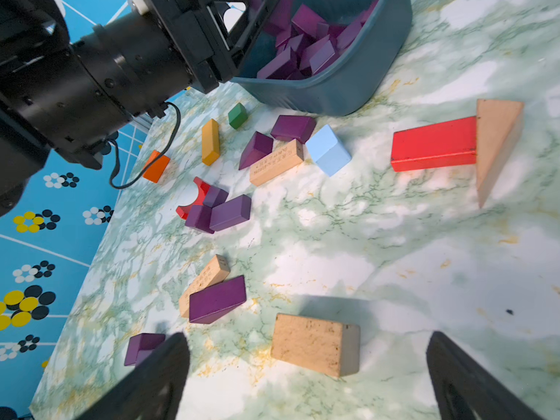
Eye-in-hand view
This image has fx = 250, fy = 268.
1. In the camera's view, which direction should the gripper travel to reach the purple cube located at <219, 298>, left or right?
Left
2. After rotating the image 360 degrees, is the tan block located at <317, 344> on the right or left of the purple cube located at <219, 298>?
Right
